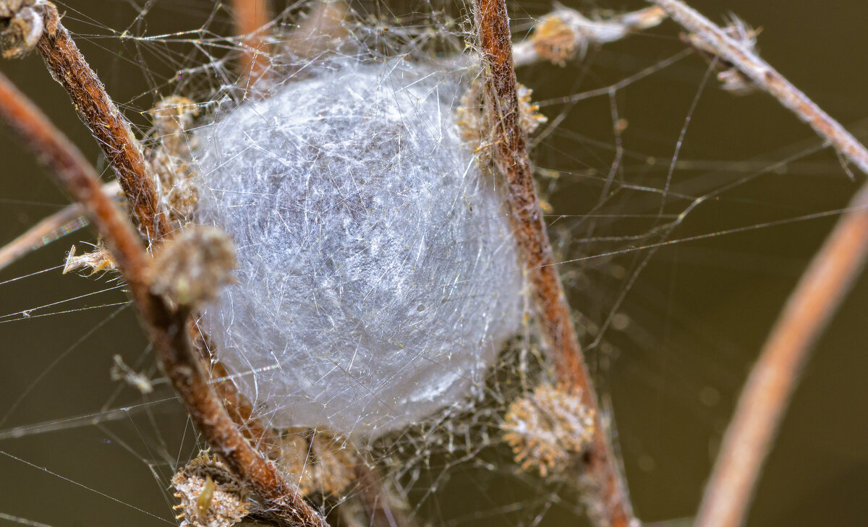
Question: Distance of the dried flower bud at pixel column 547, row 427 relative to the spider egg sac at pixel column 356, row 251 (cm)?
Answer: The spider egg sac at pixel column 356, row 251 and the dried flower bud at pixel column 547, row 427 are 1.4 cm apart.

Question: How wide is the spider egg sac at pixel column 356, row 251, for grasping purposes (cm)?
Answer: The real-world width of the spider egg sac at pixel column 356, row 251 is close to 1.7 cm.

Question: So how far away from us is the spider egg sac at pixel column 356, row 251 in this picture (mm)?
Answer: From the lens, the spider egg sac at pixel column 356, row 251 is about 41 mm away.

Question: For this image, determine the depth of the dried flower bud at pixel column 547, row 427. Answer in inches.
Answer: In this image, the depth of the dried flower bud at pixel column 547, row 427 is roughly 1.7 in.

